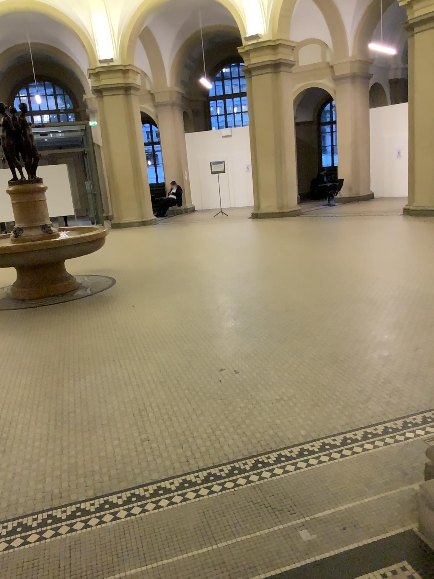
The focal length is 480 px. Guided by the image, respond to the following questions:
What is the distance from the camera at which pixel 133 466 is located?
7.99 feet

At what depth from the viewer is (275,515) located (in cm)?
200

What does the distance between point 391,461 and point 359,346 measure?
1.52 m

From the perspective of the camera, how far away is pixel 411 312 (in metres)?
4.39

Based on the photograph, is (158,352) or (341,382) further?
(158,352)

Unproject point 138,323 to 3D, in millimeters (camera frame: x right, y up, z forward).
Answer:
(-781, -403, 4785)

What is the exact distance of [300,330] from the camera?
165 inches

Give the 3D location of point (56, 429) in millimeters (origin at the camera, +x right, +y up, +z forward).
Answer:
(-953, -876, 2861)

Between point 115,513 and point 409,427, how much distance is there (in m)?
1.55

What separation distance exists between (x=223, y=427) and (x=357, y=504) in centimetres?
91

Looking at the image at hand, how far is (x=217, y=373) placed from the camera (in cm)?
349

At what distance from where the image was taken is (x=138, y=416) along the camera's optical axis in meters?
2.95

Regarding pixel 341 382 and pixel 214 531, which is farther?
pixel 341 382

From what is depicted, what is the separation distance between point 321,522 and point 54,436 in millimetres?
1611

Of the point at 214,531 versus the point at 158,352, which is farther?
the point at 158,352

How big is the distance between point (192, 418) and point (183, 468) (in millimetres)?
501

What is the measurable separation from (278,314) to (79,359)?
1.91 meters

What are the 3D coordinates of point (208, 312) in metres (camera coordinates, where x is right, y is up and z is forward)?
(-0.08, -0.30, 4.94)

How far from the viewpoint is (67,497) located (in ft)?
7.34

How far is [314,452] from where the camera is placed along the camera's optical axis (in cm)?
241

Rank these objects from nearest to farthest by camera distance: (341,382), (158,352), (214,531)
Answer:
(214,531) → (341,382) → (158,352)

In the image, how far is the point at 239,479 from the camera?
2258 millimetres

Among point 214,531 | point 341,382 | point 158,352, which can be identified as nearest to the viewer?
point 214,531
